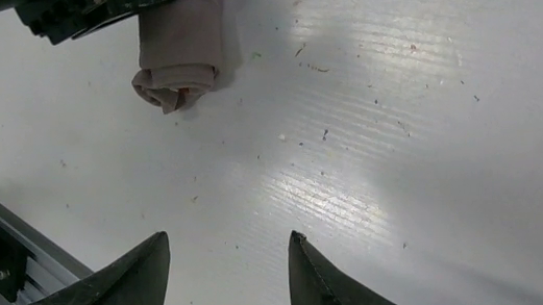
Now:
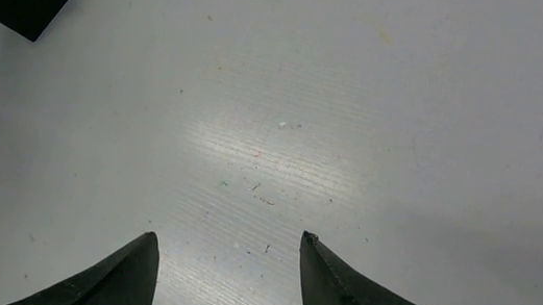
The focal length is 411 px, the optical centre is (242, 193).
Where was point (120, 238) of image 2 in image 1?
[149, 150]
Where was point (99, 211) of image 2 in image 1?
[122, 122]
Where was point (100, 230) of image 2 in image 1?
[127, 144]
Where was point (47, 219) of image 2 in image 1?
[74, 140]
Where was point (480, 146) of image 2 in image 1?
out of view
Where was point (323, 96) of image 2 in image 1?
out of view
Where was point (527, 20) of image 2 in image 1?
out of view
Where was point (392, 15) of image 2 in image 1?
out of view
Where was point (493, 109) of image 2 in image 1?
out of view
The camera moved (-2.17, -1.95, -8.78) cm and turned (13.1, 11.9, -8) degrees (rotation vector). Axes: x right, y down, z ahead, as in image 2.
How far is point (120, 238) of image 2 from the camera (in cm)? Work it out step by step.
Same point in image 1: (149, 150)
Lens distortion: small
With the camera's turn undone = (149, 150) rotated by (-13.1, -11.9, 8) degrees = (54, 225)
Disparity in x = 54 - 120 = -66 px
Pixels from centre = 54 - 242 = -188 px
Depth = (focal length · move right - pixels from centre · move ahead) / disparity = (411 · (-2.17) - (-188) · (-8.78)) / (-66) = (-891.87 - 1650.64) / (-66) = -2542.51 / (-66) = 38.5 cm
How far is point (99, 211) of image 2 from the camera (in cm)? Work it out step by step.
Same point in image 1: (122, 122)
Lens distortion: small
With the camera's turn undone = (122, 122) rotated by (-13.1, -11.9, 8) degrees = (31, 191)
Disparity in x = 31 - 99 = -68 px
Pixels from centre = 31 - 242 = -211 px
Depth = (focal length · move right - pixels from centre · move ahead) / disparity = (411 · (-2.17) - (-211) · (-8.78)) / (-68) = (-891.87 - 1852.58) / (-68) = -2744.45 / (-68) = 40.4 cm
